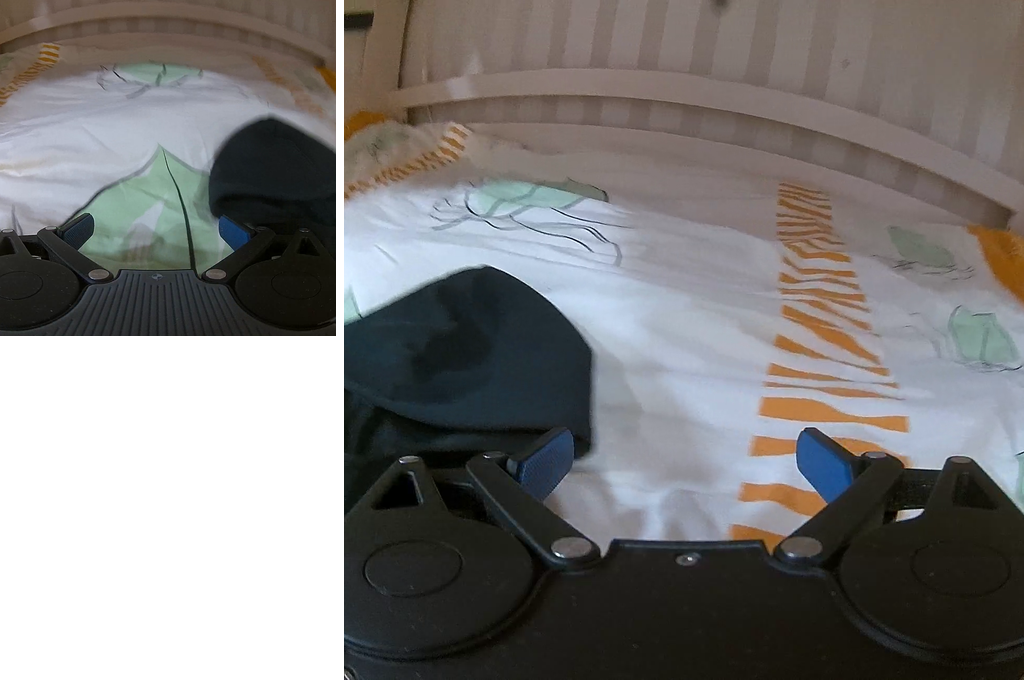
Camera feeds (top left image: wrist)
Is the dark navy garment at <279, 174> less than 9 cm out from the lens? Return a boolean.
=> False
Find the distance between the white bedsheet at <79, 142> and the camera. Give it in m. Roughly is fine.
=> 0.22
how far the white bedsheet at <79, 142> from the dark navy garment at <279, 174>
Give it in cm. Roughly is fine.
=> 23
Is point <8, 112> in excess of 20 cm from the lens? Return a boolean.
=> True
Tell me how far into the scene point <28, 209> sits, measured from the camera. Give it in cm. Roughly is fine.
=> 16
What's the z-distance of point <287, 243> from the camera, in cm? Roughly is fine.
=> 8
